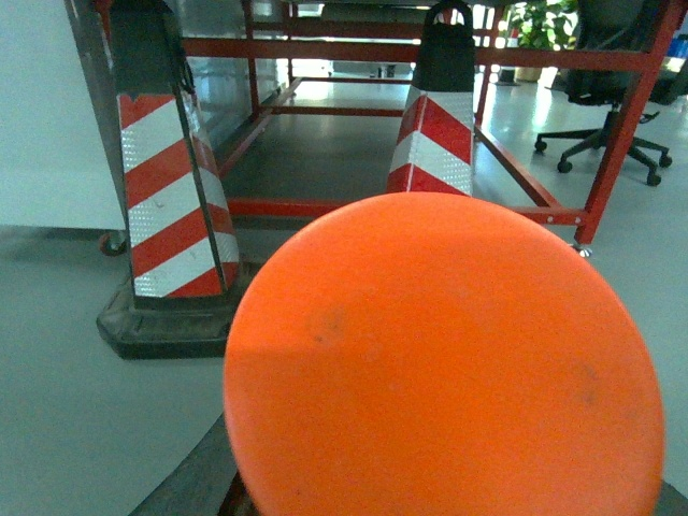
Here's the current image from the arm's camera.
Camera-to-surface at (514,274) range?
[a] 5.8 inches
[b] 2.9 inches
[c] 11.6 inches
b
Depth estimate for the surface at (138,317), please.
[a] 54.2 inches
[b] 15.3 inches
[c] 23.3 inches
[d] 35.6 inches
d
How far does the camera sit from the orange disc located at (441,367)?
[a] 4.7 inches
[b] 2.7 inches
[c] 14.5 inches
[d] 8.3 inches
b
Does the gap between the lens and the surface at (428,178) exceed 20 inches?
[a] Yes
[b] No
a
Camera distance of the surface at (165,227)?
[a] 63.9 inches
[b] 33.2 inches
b
